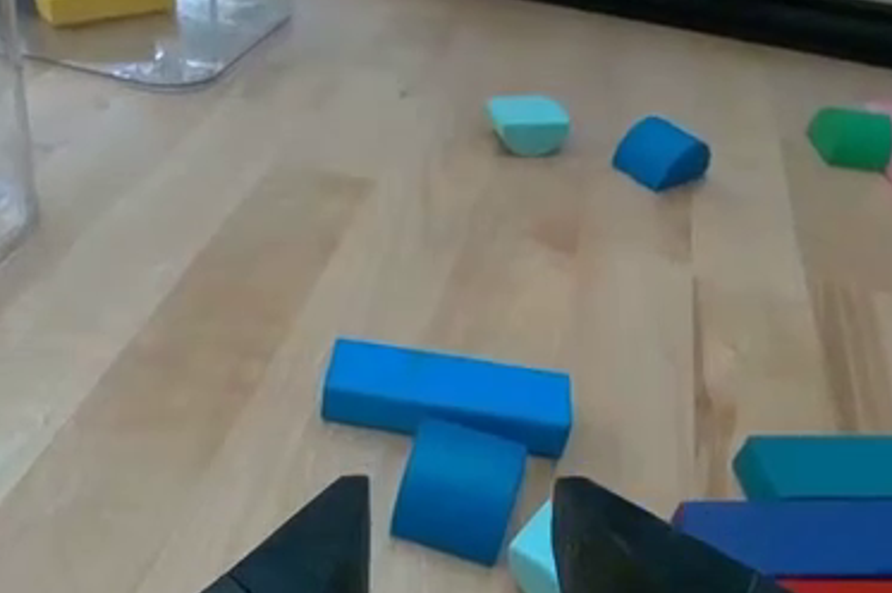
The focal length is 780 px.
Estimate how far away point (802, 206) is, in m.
0.363
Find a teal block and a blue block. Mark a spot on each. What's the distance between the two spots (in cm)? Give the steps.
Teal block: at (790, 465), depth ≈ 22.3 cm
Blue block: at (390, 386), depth ≈ 23.4 cm
Offset in the image plane ≈ 11.8 cm
Depth offset = 23.4 - 22.3 = 1.1 cm
Straight-line distance = sqrt(offset in the image plane^2 + depth offset^2) = sqrt(11.8^2 + 1.1^2) = 11.9 cm
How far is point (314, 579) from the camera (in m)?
0.075
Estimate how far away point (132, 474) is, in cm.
22.0
